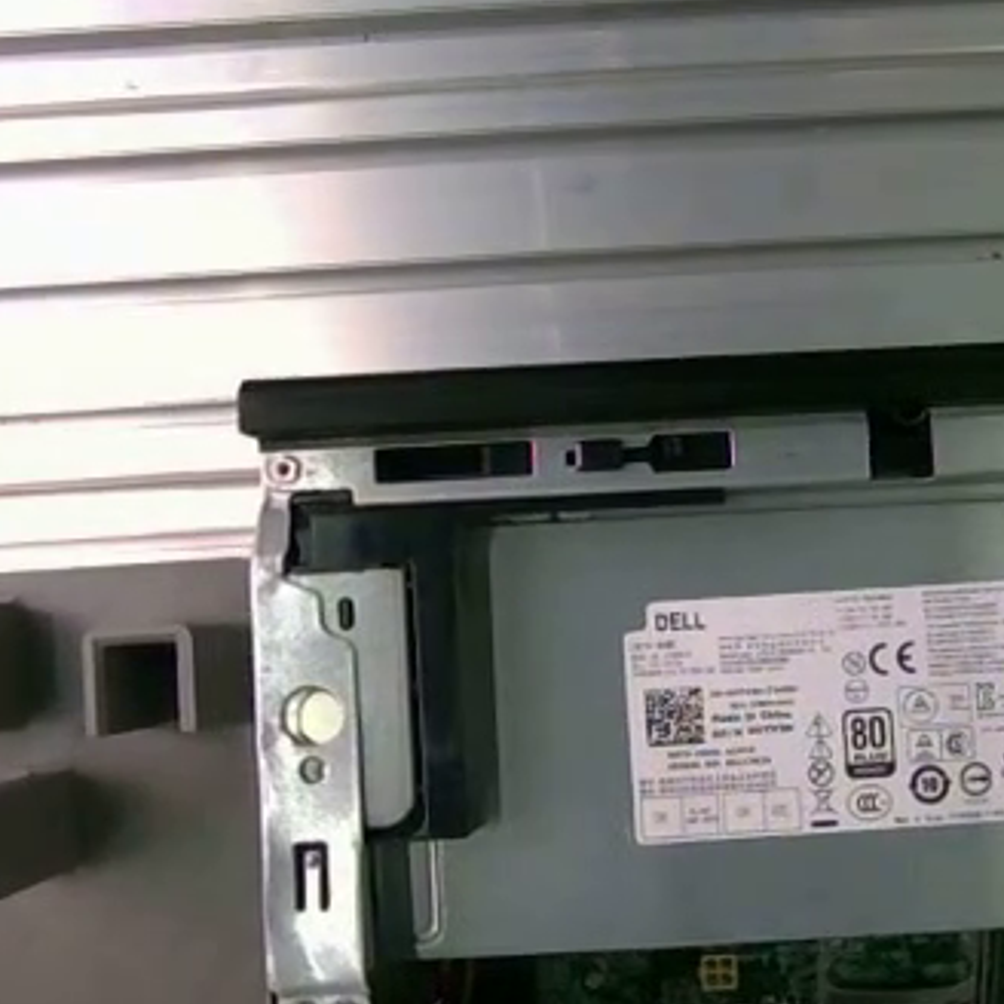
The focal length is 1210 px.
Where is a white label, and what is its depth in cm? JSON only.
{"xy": [861, 708], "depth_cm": 21.4}
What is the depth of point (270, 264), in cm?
37.7
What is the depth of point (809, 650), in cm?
21.5
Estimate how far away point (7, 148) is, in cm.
37.7
